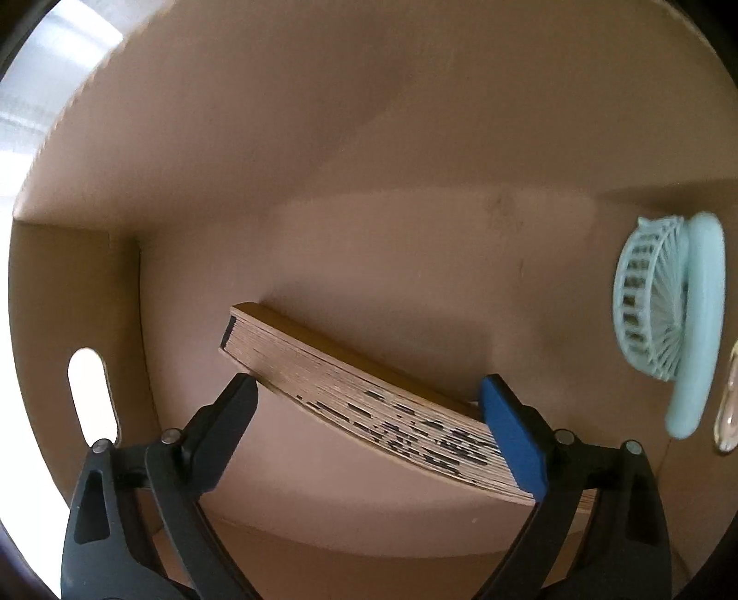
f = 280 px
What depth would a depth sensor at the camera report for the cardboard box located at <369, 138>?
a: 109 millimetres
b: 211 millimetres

a: 109 millimetres

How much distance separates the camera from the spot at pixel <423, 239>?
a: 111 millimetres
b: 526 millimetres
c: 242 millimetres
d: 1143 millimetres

a: 111 millimetres

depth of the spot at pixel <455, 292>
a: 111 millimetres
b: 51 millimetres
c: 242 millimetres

a: 111 millimetres

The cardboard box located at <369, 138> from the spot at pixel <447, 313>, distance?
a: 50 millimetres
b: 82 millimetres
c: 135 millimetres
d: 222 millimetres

b: 82 millimetres

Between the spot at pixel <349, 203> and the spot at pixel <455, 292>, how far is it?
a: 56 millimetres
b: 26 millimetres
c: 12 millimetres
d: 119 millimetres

a: 56 millimetres

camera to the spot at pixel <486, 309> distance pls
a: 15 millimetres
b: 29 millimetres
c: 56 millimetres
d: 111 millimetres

d: 111 millimetres

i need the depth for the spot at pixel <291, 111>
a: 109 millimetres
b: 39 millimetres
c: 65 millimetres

a: 109 millimetres

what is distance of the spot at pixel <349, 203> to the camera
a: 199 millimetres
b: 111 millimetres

b: 111 millimetres

